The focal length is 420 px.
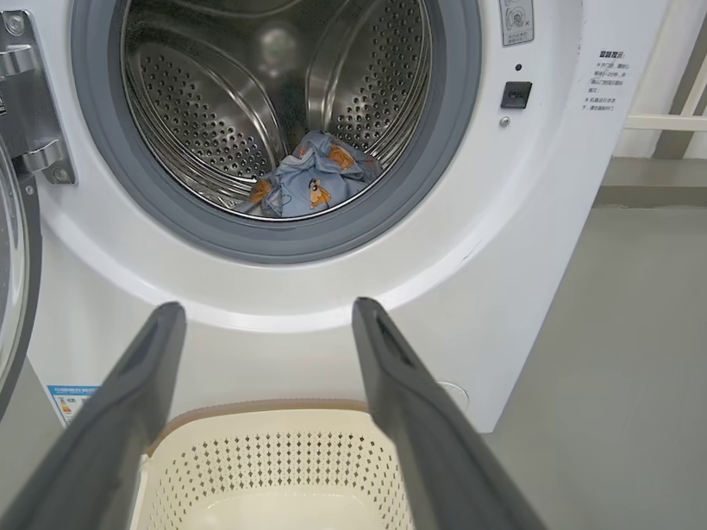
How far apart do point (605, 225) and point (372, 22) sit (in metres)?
0.904

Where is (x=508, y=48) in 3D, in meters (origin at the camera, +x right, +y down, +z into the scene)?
(0.118, -0.167, 0.334)

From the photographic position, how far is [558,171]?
1.261 ft

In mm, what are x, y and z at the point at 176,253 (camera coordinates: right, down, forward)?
(-173, -10, 390)

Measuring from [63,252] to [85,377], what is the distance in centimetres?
17.7

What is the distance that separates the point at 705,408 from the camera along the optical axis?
0.709 metres

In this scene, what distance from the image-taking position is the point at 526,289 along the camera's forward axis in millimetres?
458

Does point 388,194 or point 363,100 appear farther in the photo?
point 363,100

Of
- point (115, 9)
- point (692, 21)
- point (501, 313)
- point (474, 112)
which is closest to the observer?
point (115, 9)

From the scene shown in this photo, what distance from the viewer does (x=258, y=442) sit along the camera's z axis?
1.590 feet

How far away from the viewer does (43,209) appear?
32.8 cm

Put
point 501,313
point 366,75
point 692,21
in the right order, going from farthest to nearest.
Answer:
point 692,21 > point 366,75 > point 501,313

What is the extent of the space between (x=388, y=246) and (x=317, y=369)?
0.169 meters

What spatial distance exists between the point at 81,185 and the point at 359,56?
455mm

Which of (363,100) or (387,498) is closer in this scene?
(387,498)

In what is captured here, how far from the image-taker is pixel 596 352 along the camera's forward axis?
79.3 centimetres

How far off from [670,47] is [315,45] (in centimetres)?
111.1

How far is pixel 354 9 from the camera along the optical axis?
58.3 centimetres

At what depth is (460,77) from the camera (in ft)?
1.111

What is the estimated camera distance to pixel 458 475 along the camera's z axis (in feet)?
0.217

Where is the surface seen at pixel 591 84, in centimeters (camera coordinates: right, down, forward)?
(18.2, -14.0, 34.5)

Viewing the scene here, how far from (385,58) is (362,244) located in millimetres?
359

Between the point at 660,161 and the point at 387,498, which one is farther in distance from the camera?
the point at 660,161
